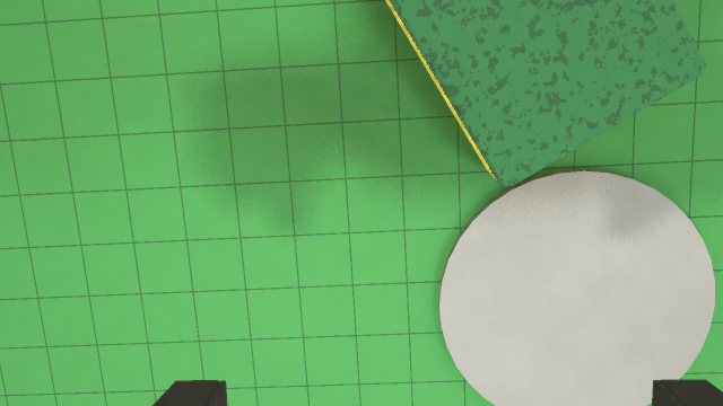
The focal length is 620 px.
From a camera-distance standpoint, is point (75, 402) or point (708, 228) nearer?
point (708, 228)

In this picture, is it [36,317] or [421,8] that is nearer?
[421,8]

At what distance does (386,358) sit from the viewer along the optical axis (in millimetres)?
234

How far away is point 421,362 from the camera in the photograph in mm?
234

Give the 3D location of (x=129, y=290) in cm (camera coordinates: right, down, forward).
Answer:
(-8.7, 3.3, 23.3)

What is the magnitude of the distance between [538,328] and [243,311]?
0.109 metres

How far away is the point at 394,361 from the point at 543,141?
10.1 centimetres

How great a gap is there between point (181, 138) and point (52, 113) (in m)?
0.047

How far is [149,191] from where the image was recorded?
0.736ft

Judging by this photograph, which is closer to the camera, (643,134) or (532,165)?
(532,165)

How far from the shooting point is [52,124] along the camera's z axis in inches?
8.70

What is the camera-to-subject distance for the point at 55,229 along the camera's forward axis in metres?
0.229

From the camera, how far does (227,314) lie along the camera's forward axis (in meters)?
0.233

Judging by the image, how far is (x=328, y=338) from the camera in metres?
0.233

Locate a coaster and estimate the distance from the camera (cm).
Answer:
[576,292], 22.1 cm

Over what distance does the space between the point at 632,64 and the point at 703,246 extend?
0.249 feet

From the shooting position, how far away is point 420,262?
226mm

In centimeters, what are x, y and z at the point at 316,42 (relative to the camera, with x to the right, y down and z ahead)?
(-1.5, -5.5, 21.1)
